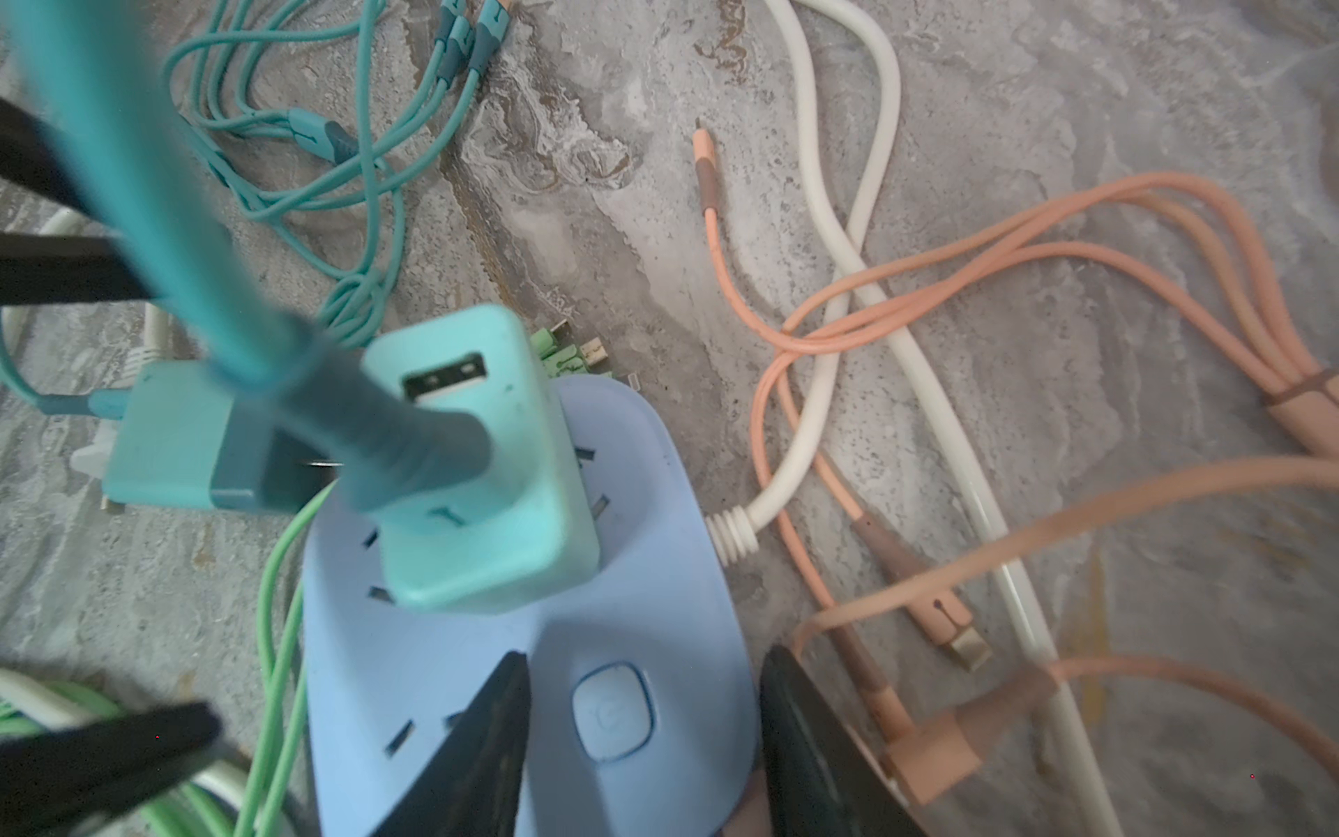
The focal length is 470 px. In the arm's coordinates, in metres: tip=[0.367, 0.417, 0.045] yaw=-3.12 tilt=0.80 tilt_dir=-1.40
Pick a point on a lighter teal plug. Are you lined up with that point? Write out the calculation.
Lighter teal plug: pixel (504, 547)
Going straight down, the gripper lands at: (633, 673)
Gap right in the image ≈ -0.011 m
Gap up in the image ≈ 0.021 m
Image right, in the arm's axes = (cos(yaw), sin(yaw)) = (cos(-3.12), sin(-3.12)) = (-1.000, -0.022)
Image up, in the arm's axes = (-sin(yaw), cos(yaw)) = (0.022, -1.000)
Move = gap right · image right + gap up · image up = -0.011 · (-1.000, -0.022) + 0.021 · (0.022, -1.000) = (0.011, -0.021) m
Goal = tip + move = (0.367, 0.417) + (0.011, -0.021) = (0.378, 0.396) m
Distance to move = √(0.011² + (-0.021)²) = 0.024 m
Lined up (within 0.02 m)? 0.024 ≥ 0.02, so no
